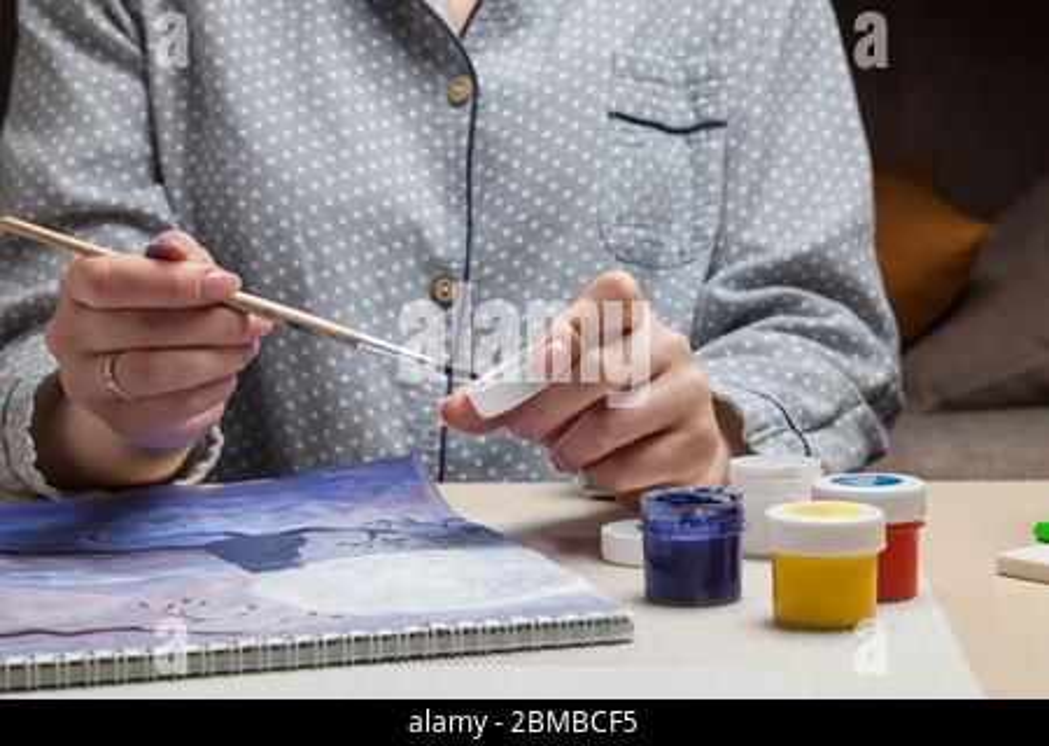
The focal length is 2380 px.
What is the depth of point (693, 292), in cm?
132.2
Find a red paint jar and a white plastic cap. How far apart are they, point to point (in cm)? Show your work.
Red paint jar: pixel (896, 523), depth ≈ 87.3 cm
White plastic cap: pixel (826, 530), depth ≈ 82.8 cm
Offset across the image ≈ 3.1 cm
Depth offset = 87.3 - 82.8 = 4.5 cm
Distance = √(offset across the image² + depth offset²) = √(3.1² + 4.5²) = 5.5 cm
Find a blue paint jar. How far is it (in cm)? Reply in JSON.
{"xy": [693, 546], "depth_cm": 86.4}
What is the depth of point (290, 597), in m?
0.838
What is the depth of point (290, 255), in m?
1.279
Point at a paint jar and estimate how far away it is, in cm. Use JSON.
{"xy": [826, 565], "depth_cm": 82.7}
